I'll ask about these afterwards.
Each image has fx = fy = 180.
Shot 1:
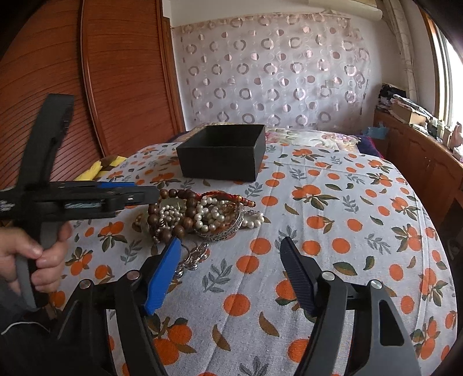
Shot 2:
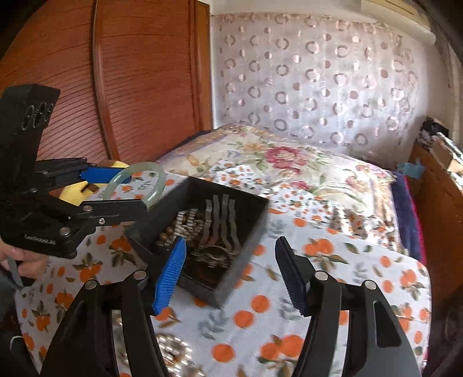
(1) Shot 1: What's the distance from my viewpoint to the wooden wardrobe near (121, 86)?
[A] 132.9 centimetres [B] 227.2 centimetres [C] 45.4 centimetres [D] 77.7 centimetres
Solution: D
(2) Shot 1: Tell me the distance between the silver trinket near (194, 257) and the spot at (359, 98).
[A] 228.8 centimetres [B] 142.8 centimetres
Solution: A
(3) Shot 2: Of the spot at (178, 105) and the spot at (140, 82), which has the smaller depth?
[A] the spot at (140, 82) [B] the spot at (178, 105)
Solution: A
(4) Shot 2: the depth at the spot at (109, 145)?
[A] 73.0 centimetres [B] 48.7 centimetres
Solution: A
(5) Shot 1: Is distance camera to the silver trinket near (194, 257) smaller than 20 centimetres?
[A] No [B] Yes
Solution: B
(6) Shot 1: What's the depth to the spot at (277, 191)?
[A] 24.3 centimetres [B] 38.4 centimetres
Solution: A
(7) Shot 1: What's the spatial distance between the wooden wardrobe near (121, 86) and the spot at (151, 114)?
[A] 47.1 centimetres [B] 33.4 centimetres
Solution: B
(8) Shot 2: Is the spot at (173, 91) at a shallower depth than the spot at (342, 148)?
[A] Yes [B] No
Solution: A
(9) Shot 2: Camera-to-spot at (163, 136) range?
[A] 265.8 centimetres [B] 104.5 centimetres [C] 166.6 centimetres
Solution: B
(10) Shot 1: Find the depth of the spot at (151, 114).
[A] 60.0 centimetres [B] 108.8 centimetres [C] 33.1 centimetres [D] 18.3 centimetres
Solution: B
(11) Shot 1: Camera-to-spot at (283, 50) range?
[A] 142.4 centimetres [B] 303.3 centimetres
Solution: A
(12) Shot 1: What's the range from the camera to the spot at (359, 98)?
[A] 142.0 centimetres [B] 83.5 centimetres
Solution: A
